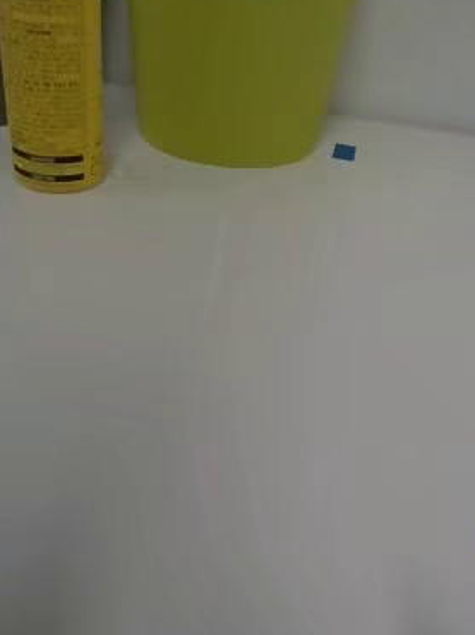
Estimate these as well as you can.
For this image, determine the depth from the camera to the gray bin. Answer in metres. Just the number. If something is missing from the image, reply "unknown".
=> unknown
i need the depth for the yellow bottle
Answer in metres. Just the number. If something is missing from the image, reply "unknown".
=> 0.407
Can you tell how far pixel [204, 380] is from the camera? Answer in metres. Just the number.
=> 0.317
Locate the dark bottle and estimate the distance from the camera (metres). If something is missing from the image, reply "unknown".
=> unknown
